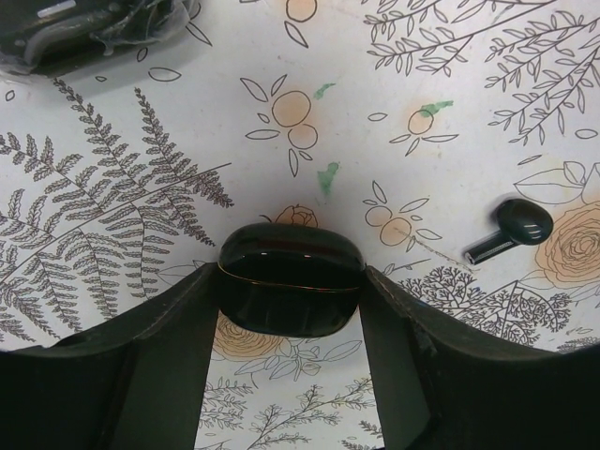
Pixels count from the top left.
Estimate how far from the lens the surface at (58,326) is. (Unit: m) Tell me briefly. Looking through the camera, the surface at (58,326) is about 0.166 meters away.
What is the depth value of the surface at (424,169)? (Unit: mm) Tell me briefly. Seen from the camera, the surface at (424,169) lies at a depth of 130 millimeters.
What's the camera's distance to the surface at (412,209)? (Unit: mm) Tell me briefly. In camera coordinates, the surface at (412,209) has a depth of 137 millimeters.
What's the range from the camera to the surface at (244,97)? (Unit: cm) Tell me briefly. Seen from the camera, the surface at (244,97) lies at a depth of 11.8 centimeters.
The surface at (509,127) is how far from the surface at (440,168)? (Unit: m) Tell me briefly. The surface at (509,127) lies at a distance from the surface at (440,168) of about 0.025 meters.
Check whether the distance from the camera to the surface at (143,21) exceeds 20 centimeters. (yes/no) no
